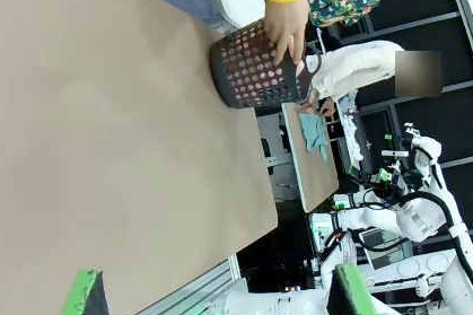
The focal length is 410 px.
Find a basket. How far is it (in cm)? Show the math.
Pixel: (247, 77)
Edges: (224, 37), (276, 104)
Span in pixels = √((276 - 224)² + (104 - 37)²) = 85 px
Real span ≈ 21.4 cm
Distance from the camera = focal length · real span / span in pixels = 410 · 21.4 / 85 = 103.2 cm
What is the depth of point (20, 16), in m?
0.48
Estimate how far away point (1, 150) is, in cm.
42.8
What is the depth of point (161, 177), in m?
0.72
